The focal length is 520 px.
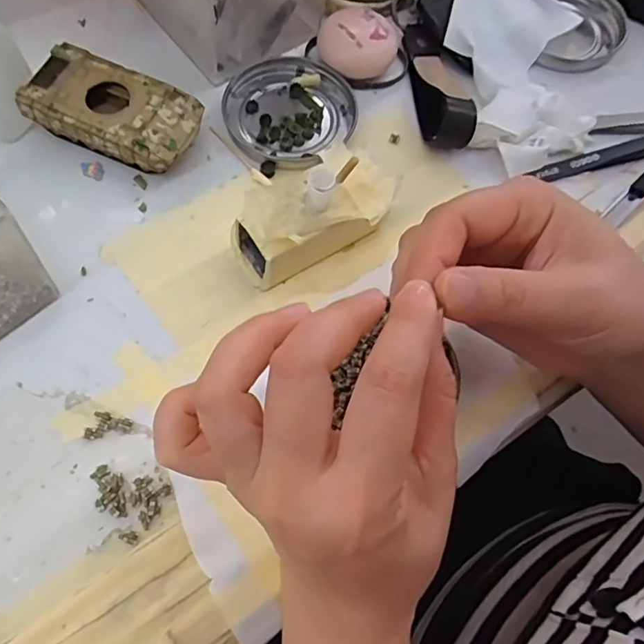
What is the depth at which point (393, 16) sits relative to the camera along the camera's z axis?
369mm

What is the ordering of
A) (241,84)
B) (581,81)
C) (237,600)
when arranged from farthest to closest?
(581,81) > (241,84) > (237,600)

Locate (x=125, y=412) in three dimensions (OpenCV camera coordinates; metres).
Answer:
(-0.095, 0.044, 0.238)

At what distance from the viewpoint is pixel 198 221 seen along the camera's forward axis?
28.7 centimetres

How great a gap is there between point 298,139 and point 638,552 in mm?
267

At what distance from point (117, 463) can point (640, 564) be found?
0.739ft

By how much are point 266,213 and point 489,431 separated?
0.16m

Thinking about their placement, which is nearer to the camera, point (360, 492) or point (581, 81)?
point (360, 492)

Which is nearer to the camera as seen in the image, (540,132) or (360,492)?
(360,492)

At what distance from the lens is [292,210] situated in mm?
259

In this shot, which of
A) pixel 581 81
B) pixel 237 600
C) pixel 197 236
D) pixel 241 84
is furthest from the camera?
pixel 581 81

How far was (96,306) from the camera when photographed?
0.846ft

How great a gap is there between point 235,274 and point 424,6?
0.22m

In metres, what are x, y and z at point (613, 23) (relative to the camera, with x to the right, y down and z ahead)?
(0.195, -0.202, 0.399)

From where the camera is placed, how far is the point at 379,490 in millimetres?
146

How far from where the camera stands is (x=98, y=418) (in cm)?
23.3

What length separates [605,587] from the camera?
22.2cm

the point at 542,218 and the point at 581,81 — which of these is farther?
the point at 581,81

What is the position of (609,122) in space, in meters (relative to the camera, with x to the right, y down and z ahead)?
(0.172, -0.120, 0.352)

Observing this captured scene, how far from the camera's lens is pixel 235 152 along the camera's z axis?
311mm

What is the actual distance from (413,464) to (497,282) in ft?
0.23

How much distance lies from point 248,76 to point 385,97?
87mm

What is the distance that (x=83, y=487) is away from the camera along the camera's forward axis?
0.22 metres
